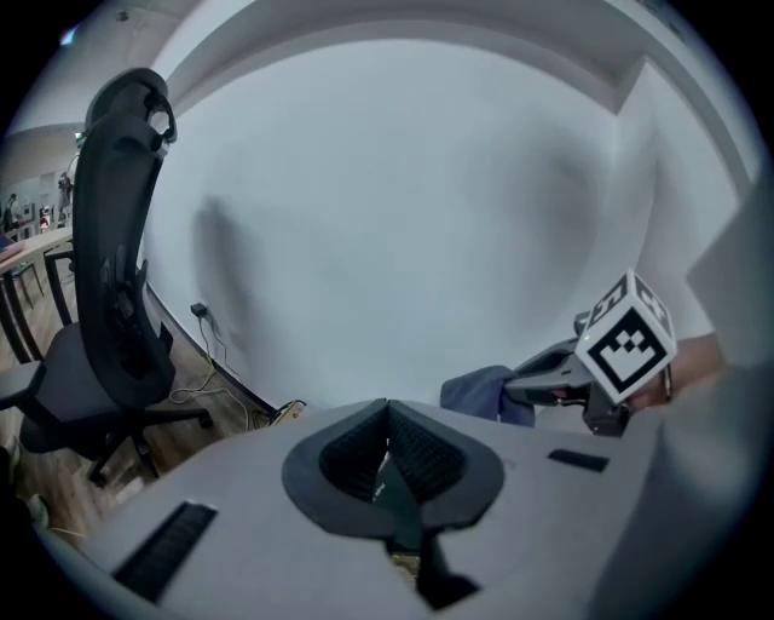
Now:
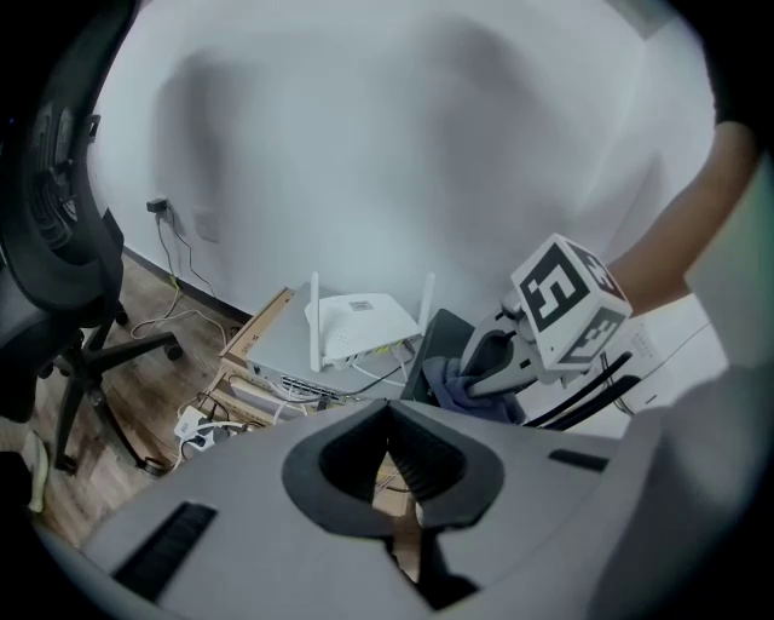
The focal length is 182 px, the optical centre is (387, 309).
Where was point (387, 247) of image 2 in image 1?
[364, 387]
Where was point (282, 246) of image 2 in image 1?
[292, 372]
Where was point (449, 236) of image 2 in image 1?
[409, 384]
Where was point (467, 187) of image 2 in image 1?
[418, 353]
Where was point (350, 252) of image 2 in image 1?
[338, 386]
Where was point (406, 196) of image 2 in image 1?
[373, 358]
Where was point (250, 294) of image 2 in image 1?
[270, 393]
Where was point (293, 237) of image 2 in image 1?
[299, 369]
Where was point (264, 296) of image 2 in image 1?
[280, 397]
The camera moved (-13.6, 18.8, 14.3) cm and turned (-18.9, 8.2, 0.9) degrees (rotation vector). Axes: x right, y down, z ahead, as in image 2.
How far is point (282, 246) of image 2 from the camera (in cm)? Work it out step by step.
In image 1: (292, 372)
Lens distortion: too large to triangulate
Depth ≈ 39.8 cm
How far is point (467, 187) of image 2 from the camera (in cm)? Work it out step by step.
In image 1: (418, 353)
Lens distortion: too large to triangulate
Depth ≈ 28.4 cm
